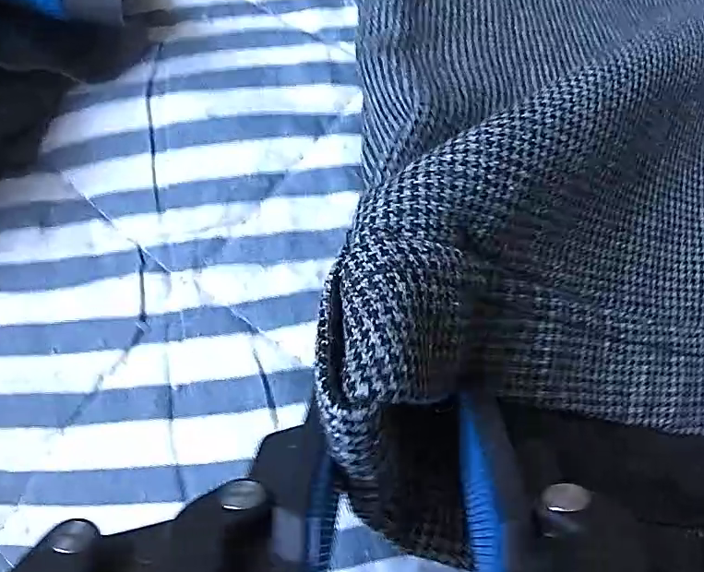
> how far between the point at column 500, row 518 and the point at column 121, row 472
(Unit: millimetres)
I get 113 mm.
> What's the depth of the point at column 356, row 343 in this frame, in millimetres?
That's 99 mm.
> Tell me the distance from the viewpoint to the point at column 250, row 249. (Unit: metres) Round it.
The point at column 250, row 249 sits about 0.18 m away.
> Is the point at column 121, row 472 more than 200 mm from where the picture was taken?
no
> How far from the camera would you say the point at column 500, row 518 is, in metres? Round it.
0.08 m or so.
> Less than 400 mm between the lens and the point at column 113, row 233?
yes
